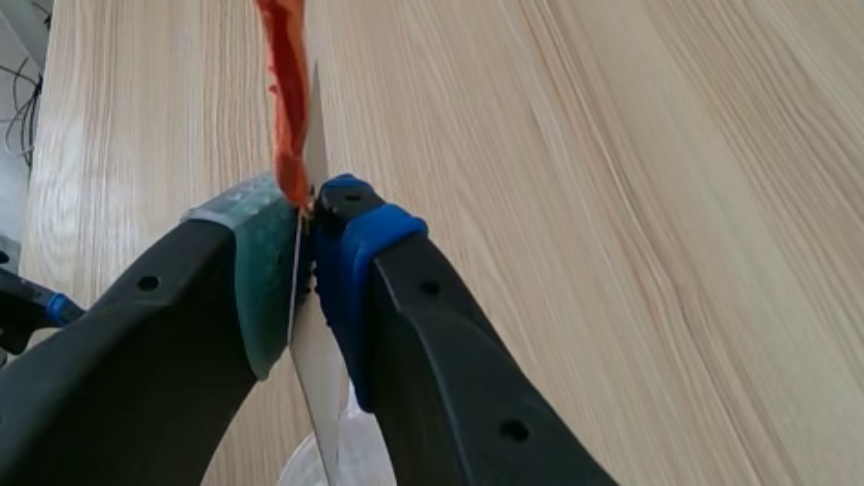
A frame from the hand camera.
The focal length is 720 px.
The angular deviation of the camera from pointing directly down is 29 degrees.
